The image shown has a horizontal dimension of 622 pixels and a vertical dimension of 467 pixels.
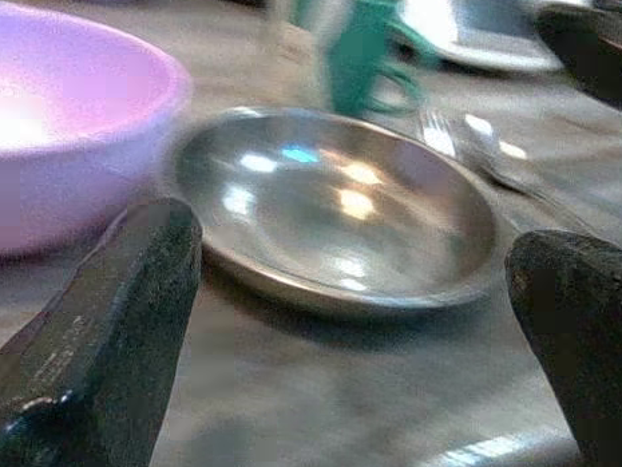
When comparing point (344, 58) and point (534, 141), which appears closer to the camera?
point (344, 58)

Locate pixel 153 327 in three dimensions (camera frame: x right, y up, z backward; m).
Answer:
(-0.022, -0.013, -0.076)

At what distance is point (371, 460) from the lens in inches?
6.54

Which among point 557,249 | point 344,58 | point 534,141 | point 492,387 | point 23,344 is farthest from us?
point 534,141

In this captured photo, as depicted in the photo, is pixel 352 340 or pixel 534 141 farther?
pixel 534 141

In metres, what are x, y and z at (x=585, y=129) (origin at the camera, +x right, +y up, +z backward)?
(0.260, 0.099, -0.502)

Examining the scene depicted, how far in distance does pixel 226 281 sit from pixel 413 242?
0.092m

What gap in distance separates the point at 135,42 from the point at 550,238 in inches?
8.29

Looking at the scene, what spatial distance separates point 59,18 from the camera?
0.806 feet

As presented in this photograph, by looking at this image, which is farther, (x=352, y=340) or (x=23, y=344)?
(x=352, y=340)

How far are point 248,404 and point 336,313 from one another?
4.5 centimetres

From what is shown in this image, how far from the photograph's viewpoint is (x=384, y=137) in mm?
295

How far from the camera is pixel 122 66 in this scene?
0.244 meters

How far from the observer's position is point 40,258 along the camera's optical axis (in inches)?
7.98

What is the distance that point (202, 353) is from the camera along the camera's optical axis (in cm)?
18.5

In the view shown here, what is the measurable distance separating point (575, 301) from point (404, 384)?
0.389ft

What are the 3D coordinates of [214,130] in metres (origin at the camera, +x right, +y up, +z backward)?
(-0.045, 0.048, -0.254)

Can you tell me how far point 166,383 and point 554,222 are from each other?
0.285 metres

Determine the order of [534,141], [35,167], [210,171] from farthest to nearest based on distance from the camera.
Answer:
[534,141]
[210,171]
[35,167]

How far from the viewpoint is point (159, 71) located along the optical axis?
235 mm

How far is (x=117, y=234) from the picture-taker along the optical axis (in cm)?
8.3

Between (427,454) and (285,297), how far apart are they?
6.9 centimetres

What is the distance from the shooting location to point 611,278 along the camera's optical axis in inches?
2.92
